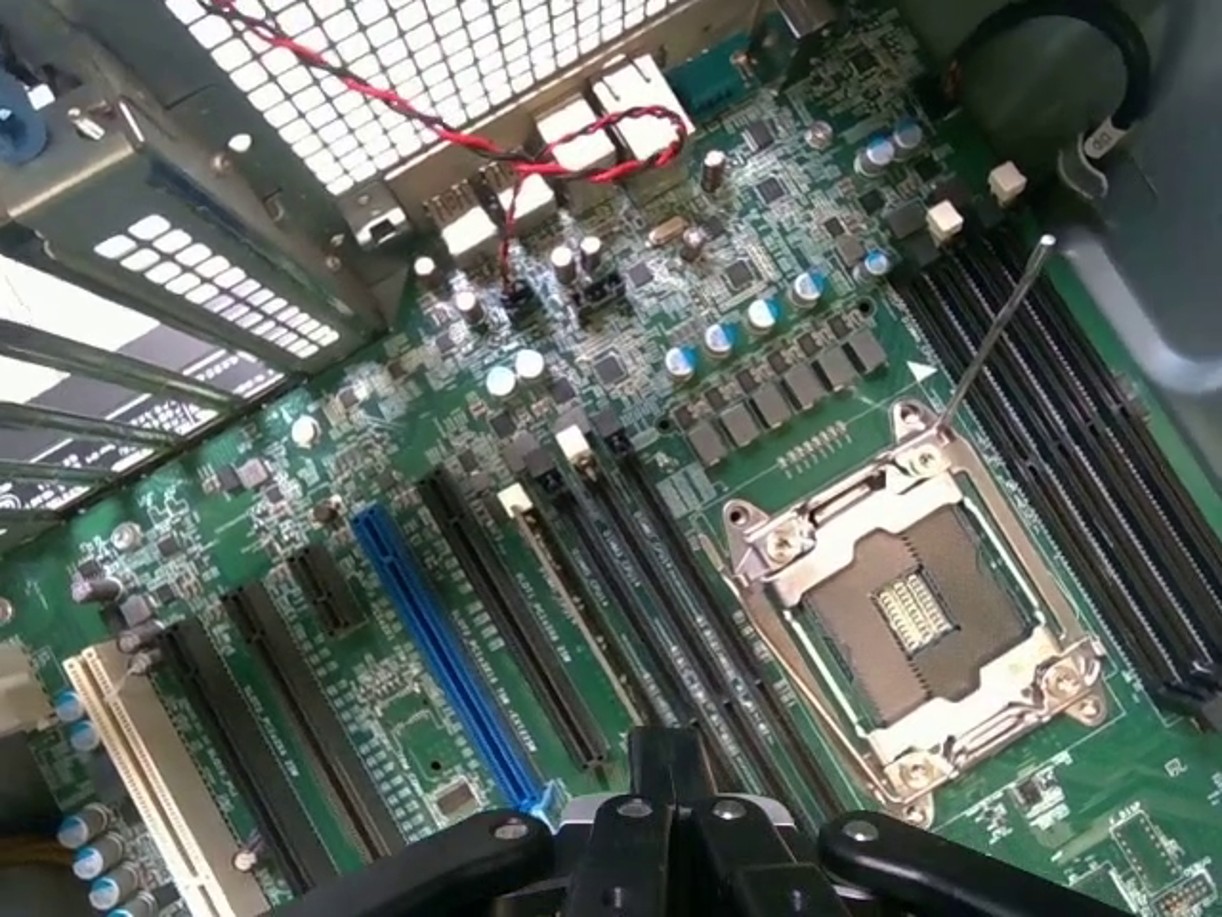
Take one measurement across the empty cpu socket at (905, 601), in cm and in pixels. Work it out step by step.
Actual size ≈ 8.3 cm
Edges: (832, 485), (999, 748)
Size in the image = sqrt((999 - 832)^2 + (748 - 485)^2) = 312 px
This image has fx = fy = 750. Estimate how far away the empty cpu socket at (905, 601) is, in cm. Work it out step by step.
Depth = focal length * actual size / size in the image = 750 * 8.3 / 312 = 20.0 cm
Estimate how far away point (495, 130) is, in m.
0.189
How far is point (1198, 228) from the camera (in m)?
0.177
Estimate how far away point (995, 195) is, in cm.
19.7
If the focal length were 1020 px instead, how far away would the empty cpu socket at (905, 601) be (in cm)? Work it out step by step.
Depth = focal length * actual size / size in the image = 1020 * 8.3 / 312 = 27.1 cm
